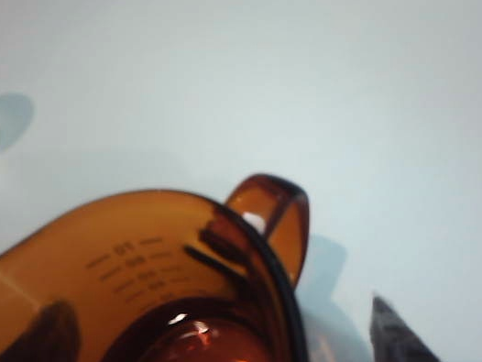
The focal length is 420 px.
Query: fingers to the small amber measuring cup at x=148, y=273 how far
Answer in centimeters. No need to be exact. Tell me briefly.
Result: The distance separating the small amber measuring cup at x=148, y=273 from the fingertips is 2 cm.
